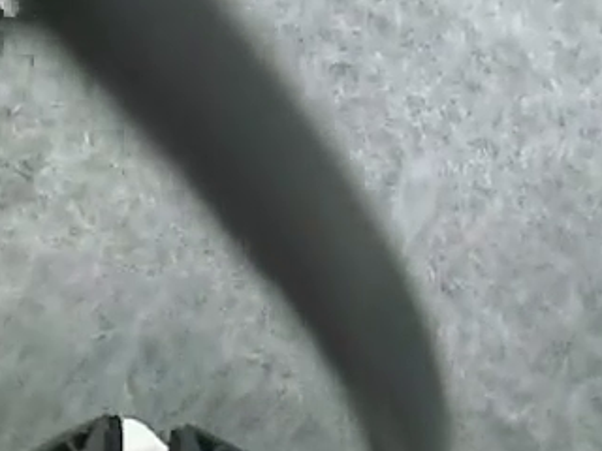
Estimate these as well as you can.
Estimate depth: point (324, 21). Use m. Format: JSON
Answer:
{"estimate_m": 0.223}
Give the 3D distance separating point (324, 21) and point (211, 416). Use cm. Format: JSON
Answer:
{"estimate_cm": 10.3}
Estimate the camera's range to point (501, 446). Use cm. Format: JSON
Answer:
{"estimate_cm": 20.3}
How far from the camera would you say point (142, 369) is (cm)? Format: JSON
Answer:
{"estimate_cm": 19.0}
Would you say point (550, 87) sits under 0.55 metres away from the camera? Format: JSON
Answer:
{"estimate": true}
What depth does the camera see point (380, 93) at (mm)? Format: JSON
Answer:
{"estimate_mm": 221}
